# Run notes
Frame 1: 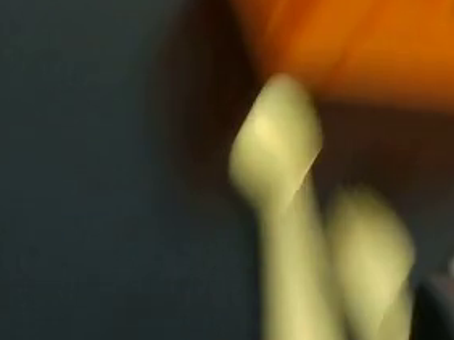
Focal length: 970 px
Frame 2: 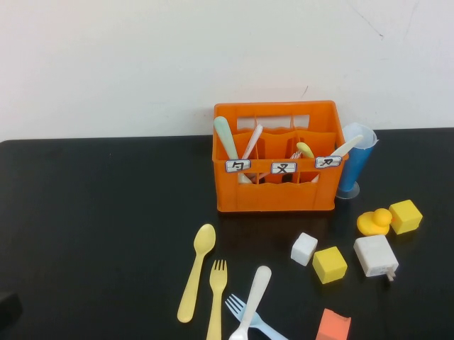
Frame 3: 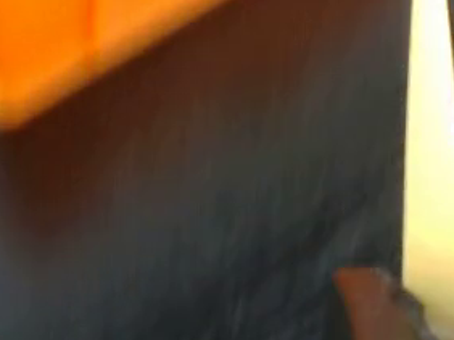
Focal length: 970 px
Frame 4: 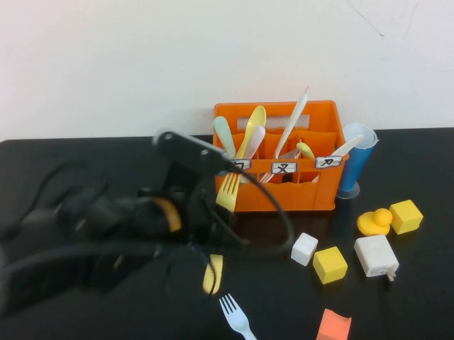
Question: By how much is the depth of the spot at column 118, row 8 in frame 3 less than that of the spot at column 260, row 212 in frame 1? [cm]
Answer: 18.2 cm.

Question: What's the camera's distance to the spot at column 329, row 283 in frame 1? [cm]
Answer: 45.9 cm.

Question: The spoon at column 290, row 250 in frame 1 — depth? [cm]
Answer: 46.3 cm.

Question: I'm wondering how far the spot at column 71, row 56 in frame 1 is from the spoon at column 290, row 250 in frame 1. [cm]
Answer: 14.4 cm.

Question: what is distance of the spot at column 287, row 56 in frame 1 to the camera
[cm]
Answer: 52.3 cm.

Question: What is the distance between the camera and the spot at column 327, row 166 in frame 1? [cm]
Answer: 50.6 cm.

